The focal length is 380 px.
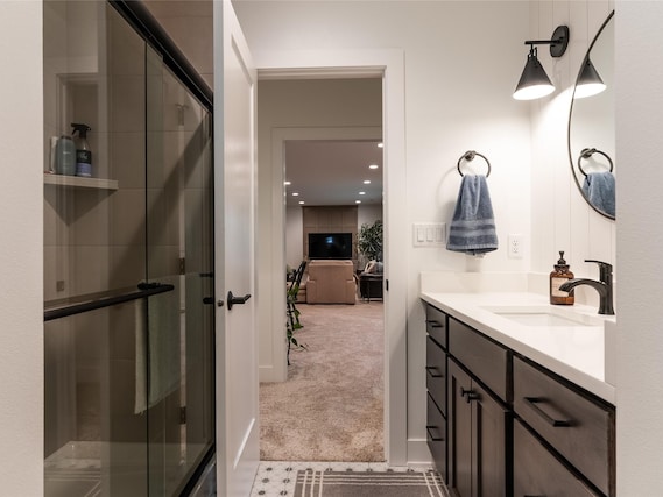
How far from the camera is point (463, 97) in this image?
2024mm

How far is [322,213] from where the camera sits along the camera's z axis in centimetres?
1152

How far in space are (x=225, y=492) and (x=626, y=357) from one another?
1322 mm

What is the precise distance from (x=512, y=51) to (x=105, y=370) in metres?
2.51

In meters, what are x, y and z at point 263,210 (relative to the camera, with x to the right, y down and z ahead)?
(-0.56, -0.32, 3.18)

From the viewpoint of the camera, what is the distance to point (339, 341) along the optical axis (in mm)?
4569

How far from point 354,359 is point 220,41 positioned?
3171mm

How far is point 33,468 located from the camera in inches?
25.3

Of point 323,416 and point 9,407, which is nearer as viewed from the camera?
point 9,407

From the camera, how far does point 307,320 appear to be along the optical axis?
5.93 m

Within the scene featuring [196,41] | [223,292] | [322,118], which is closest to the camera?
[223,292]

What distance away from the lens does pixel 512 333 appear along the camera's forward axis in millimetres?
1043

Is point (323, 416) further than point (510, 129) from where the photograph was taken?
Yes

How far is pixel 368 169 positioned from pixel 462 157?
4638mm

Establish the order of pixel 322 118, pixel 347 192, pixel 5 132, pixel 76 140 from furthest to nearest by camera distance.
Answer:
1. pixel 347 192
2. pixel 322 118
3. pixel 76 140
4. pixel 5 132

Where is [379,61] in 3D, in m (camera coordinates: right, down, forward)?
(0.25, -0.97, 1.99)

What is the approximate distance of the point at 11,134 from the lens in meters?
0.60

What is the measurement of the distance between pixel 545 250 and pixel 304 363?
245cm

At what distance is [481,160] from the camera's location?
2044 millimetres

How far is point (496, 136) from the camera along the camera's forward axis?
2.04m

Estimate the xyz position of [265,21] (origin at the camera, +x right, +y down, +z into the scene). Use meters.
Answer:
(-0.35, -1.19, 2.00)

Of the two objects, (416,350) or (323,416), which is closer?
(416,350)

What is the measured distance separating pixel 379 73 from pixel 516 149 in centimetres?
83
